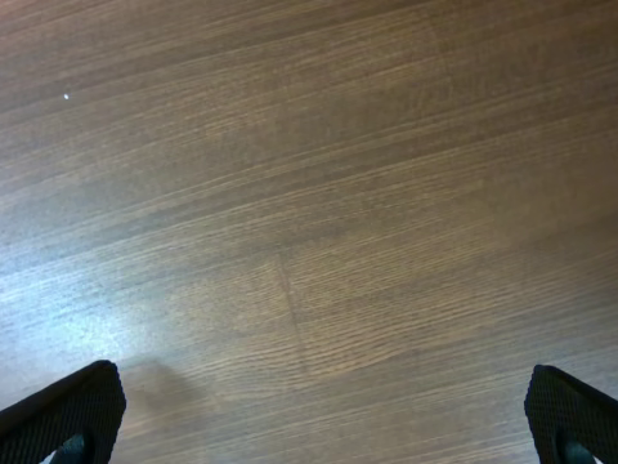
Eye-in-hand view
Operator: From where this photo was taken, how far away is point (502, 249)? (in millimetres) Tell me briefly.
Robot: From where the picture was taken, point (502, 249) is about 309 millimeters away.
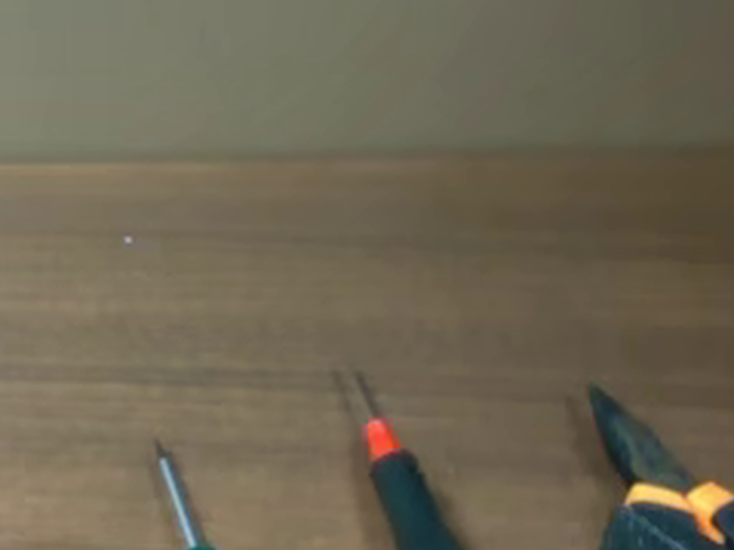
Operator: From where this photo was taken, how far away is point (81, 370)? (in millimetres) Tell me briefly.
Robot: From where the picture was taken, point (81, 370) is about 427 millimeters away.
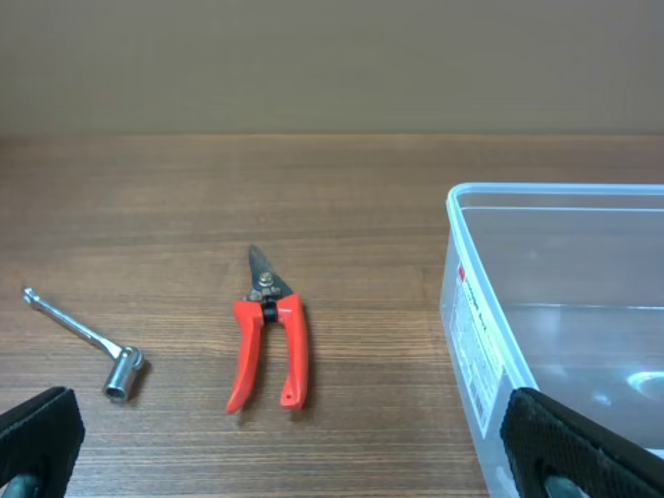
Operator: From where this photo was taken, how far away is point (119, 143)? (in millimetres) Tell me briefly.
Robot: From where the picture was taken, point (119, 143) is about 590 millimeters away.
